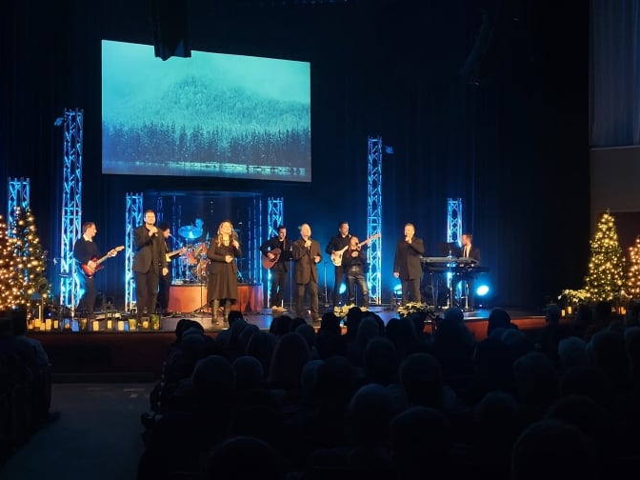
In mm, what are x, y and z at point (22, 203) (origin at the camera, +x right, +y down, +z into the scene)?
(-5179, -638, 13800)

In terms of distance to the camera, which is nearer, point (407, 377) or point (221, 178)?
point (407, 377)

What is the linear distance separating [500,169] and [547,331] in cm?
1095

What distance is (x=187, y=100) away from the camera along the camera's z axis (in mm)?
15292

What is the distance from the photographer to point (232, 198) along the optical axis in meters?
16.3

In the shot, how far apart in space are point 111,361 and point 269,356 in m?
5.83

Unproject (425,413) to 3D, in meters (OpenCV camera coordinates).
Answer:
(0.36, 0.59, 2.66)

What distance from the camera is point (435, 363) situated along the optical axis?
3.76 m

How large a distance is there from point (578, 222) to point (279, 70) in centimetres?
708

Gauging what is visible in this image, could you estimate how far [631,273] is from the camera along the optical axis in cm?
1441

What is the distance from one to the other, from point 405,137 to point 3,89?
26.5ft

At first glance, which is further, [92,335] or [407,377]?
[92,335]

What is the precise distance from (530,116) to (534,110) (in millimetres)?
154

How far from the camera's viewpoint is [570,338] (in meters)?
4.90

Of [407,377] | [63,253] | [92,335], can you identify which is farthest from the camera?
[63,253]

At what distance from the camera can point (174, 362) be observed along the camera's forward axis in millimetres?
6401

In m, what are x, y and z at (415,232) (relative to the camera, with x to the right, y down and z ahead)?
(2.11, -0.16, 17.28)

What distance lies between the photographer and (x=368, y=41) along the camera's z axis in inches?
674

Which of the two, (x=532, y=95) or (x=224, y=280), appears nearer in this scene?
(x=224, y=280)

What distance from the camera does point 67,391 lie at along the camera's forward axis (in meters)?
9.94

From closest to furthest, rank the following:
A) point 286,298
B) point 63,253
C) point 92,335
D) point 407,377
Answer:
point 407,377 → point 92,335 → point 63,253 → point 286,298

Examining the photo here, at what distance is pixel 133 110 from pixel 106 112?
0.51 meters

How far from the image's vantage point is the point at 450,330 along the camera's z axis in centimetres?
578
